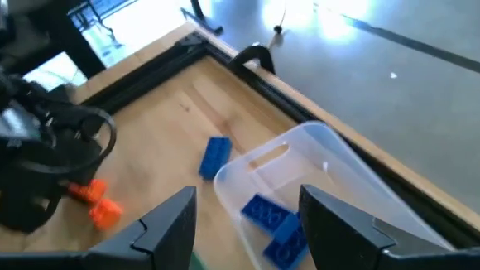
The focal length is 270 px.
### My fingers need to get to the blue brick located at <285, 255>. Left or right, up or down, forward or back, by how much each?
A. 0.05 m to the right, 0.14 m up, 0.12 m forward
B. 0.05 m to the right, 0.14 m down, 0.12 m forward
C. 0.05 m to the left, 0.14 m down, 0.12 m forward
D. 0.05 m to the left, 0.14 m up, 0.12 m forward
B

### The blue block located at <217, 153> left of the gripper?
A. No
B. Yes
B

### Would a 0.2 m advance of the TCP along its approach vector fall short of the blue block located at <217, 153>?
A. Yes
B. No
A

